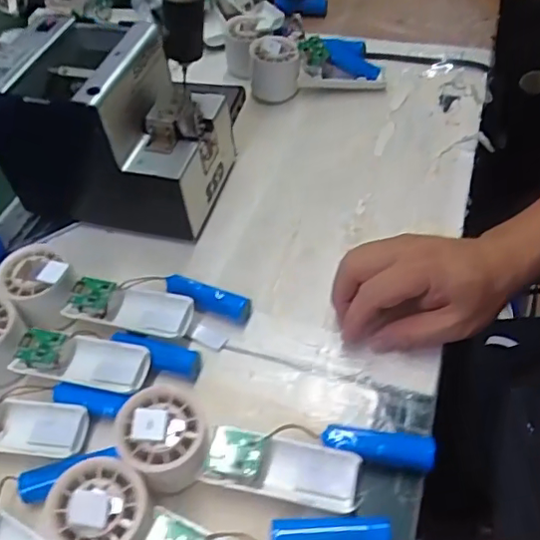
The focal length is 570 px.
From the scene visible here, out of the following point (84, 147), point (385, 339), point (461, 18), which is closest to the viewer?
point (385, 339)

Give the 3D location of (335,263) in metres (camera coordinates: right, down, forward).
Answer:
(0.058, -0.006, 0.505)

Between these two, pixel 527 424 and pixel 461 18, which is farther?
pixel 461 18

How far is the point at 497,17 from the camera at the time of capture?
0.71 m

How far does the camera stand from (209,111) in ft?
1.69

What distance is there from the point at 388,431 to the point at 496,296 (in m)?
0.13

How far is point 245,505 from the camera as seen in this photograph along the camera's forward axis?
1.256 ft

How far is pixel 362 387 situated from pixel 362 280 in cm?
8.0

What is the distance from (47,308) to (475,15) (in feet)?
1.99

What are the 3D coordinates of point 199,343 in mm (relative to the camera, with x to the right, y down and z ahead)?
(-56, 59, 454)

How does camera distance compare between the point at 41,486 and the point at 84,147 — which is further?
the point at 84,147

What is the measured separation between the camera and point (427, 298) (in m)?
0.41

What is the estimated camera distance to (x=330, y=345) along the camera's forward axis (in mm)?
449

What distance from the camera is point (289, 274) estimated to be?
498mm

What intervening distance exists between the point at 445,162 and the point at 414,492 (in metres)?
0.33

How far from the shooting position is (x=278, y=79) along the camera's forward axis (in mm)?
620

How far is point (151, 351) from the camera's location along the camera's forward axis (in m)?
0.43

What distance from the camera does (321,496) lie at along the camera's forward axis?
1.216 ft

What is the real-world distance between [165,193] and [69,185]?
97 millimetres

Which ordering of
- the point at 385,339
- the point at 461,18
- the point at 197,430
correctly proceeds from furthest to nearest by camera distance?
the point at 461,18, the point at 385,339, the point at 197,430

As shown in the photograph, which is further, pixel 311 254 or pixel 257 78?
pixel 257 78

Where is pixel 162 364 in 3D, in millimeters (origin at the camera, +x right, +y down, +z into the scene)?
(-82, 72, 433)

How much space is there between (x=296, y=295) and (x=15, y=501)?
0.26 meters
